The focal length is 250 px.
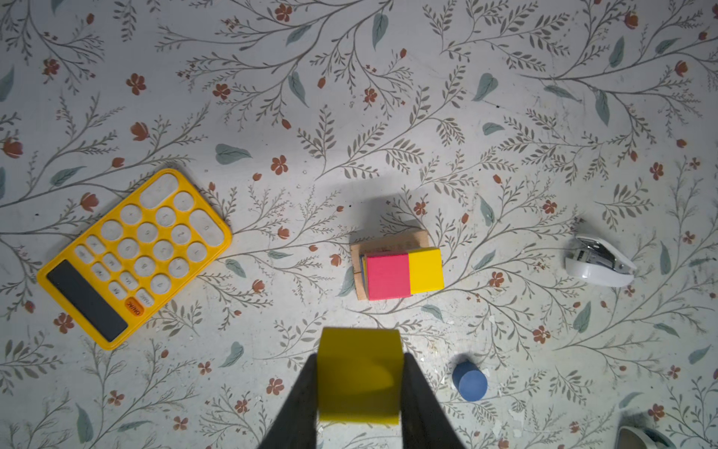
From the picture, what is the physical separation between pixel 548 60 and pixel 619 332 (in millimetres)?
283

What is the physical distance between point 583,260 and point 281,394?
1.059ft

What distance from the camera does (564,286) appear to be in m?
0.27

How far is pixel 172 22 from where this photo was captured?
0.752 feet

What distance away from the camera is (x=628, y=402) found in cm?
27.8

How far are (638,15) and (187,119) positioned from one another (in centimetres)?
46.8

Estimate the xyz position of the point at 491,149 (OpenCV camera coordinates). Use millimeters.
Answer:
(134, -72, 257)

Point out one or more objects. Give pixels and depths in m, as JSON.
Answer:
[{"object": "yellow block", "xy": [359, 392], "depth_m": 0.087}]

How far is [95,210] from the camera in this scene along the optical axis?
0.23 m

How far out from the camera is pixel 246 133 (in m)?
0.24

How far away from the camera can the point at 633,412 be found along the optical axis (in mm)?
279

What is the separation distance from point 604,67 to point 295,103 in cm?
32.3

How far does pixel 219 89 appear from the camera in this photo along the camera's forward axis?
23.4 centimetres

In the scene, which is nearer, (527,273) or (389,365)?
(389,365)

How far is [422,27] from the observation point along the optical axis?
0.25 m

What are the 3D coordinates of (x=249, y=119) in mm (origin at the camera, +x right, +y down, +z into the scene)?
(-103, -93, 237)

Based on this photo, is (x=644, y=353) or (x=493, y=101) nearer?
(x=493, y=101)

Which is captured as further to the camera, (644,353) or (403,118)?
(644,353)
